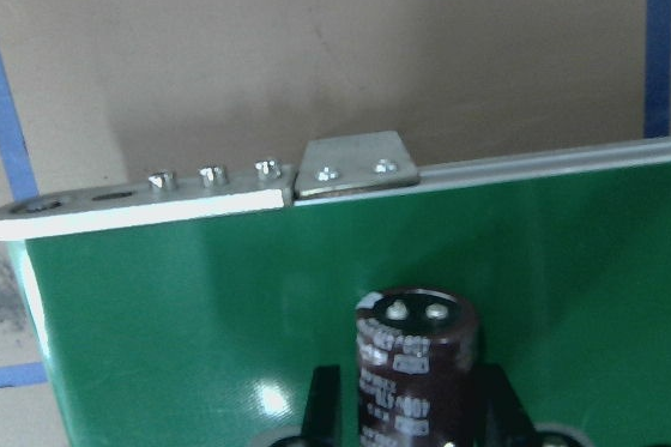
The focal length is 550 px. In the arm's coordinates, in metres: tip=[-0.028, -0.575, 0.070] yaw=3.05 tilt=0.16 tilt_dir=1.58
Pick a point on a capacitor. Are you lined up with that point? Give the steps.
Capacitor: pixel (416, 379)
Going straight down, the gripper lands at: (405, 398)
Error right in the image ≈ 0.000 m
Error up in the image ≈ 0.022 m
Image right, in the arm's axes = (cos(yaw), sin(yaw)) = (cos(3.05), sin(3.05)) = (-0.996, 0.091)
Image up, in the arm's axes = (-sin(yaw), cos(yaw)) = (-0.091, -0.996)
Move = error right · image right + error up · image up = 0.000 · (-0.996, 0.091) + 0.022 · (-0.091, -0.996) = (-0.002, -0.022) m
New position = tip + move = (-0.028, -0.575) + (-0.002, -0.022) = (-0.030, -0.597) m
Length of the move = √((-0.002)² + (-0.022)²) = 0.022 m
Lined up (within 0.02 m)? 0.022 ≥ 0.02, so no
